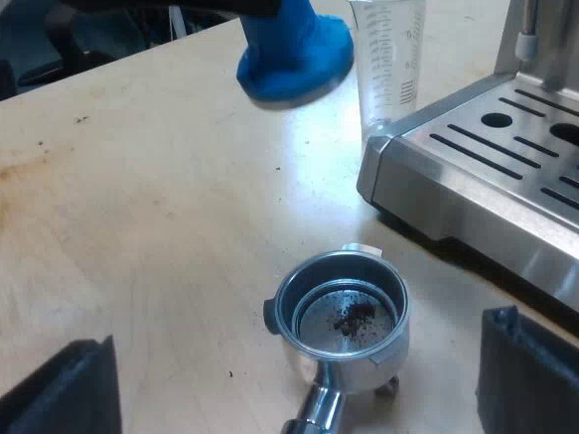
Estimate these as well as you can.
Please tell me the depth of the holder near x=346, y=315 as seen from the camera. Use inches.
About 10.8 in.
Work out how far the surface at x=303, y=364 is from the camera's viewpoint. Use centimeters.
About 25.5 cm.
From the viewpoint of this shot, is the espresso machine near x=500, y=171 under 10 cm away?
Nope.
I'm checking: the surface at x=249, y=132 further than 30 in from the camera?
Nope.
